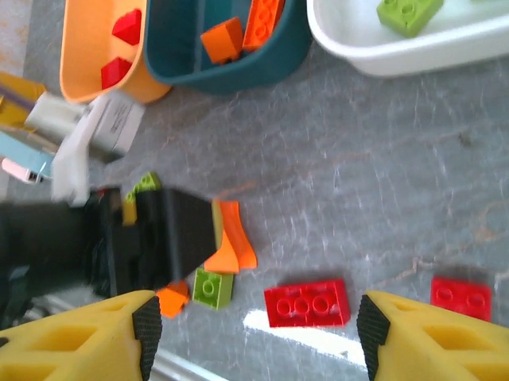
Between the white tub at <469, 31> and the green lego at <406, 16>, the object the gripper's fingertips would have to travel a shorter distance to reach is the white tub.
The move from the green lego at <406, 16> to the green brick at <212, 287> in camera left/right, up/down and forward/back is 14.7 cm left, 21.5 cm down and 7.2 cm forward.
